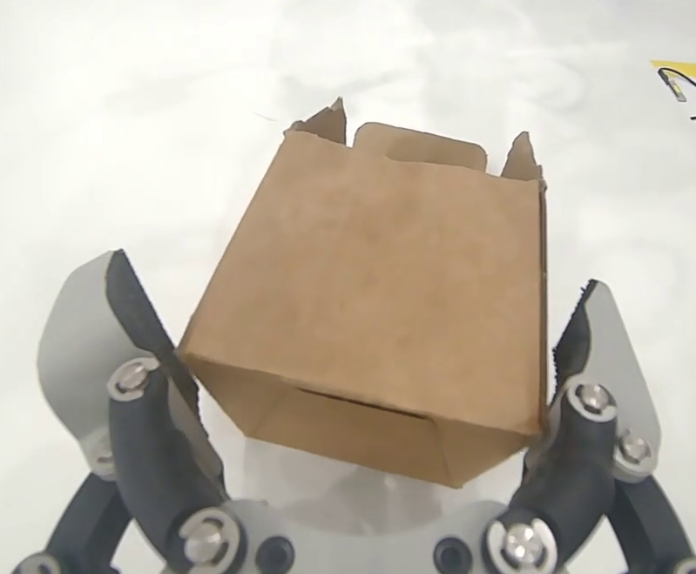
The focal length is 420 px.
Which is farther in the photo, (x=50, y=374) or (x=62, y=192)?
(x=62, y=192)

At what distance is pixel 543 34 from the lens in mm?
327

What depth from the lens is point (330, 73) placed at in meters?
0.285

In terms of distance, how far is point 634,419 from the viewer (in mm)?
80

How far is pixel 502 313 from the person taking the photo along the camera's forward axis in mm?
104

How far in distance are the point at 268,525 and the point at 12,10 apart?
0.466 m

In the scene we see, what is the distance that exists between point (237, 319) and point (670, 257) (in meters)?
0.224

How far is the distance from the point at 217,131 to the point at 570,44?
0.962ft

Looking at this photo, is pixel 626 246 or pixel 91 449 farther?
pixel 626 246

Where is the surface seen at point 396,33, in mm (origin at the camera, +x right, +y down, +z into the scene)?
(38, -201, 316)

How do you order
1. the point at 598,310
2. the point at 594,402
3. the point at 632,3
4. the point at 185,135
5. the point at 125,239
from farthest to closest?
the point at 632,3 > the point at 185,135 > the point at 125,239 > the point at 598,310 > the point at 594,402

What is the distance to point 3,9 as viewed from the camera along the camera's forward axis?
33.3 cm

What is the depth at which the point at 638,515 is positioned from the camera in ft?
0.231

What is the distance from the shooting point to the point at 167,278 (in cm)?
19.5

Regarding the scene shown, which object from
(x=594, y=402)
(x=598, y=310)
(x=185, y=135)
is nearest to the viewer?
(x=594, y=402)

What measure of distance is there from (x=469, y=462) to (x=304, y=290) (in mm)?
67

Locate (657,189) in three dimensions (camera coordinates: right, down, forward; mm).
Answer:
(187, -58, 235)

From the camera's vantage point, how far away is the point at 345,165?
129mm

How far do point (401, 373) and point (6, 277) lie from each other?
0.197m

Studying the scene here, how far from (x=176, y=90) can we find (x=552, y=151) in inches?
9.72

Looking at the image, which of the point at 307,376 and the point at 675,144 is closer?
the point at 307,376

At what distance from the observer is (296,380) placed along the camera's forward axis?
98mm

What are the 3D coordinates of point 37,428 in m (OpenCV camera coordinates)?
(-0.116, 0.053, 0.159)
